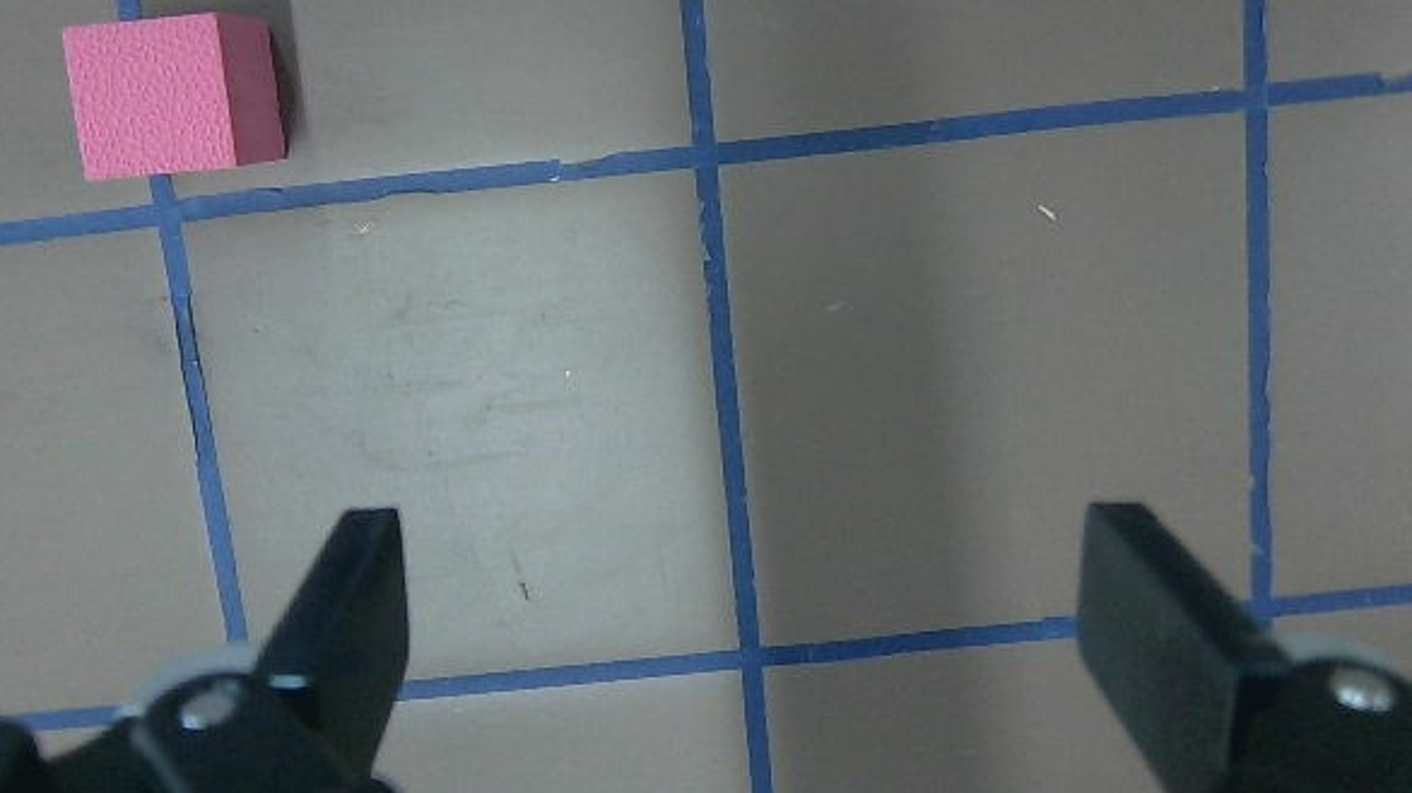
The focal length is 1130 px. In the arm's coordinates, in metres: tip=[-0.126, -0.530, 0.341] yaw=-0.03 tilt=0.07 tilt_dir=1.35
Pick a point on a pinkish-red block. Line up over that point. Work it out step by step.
Pinkish-red block: pixel (172, 97)
Spot straight below the gripper: (695, 231)
Gap right in the picture ≈ -0.200 m
Gap up in the picture ≈ 0.062 m
Picture right, in the arm's axes = (cos(yaw), sin(yaw)) = (cos(-0.03), sin(-0.03)) = (1.000, -0.030)
Picture up, in the arm's axes = (-sin(yaw), cos(yaw)) = (0.030, 1.000)
Move = gap right × picture right + gap up × picture up = -0.200 × (1.000, -0.030) + 0.062 × (0.030, 1.000) = (-0.198, 0.068) m
Goal = tip + move = (-0.126, -0.530) + (-0.198, 0.068) = (-0.324, -0.462) m
Distance to move = √((-0.198)² + 0.068²) = 0.209 m
Lined up already (within 0.02 m)? 0.209 ≥ 0.02, so no
